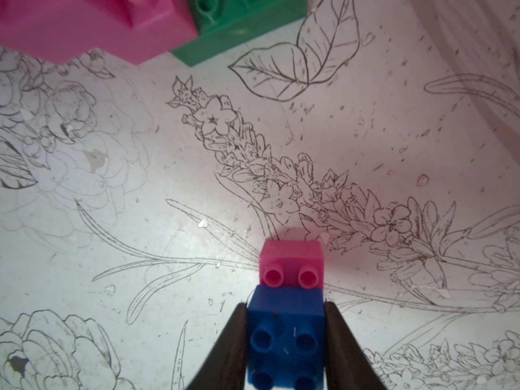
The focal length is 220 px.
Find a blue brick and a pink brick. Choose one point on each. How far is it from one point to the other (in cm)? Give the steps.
Blue brick: at (287, 338), depth ≈ 8.5 cm
Pink brick: at (291, 261), depth ≈ 10.4 cm
Gap across the image ≈ 2.2 cm
Depth gap = 10.4 - 8.5 = 1.9 cm
Distance = √(gap across the image² + depth gap²) = √(2.2² + 1.9²) = 2.9 cm
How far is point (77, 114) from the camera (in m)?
0.120
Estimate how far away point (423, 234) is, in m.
0.119
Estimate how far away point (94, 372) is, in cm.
14.9
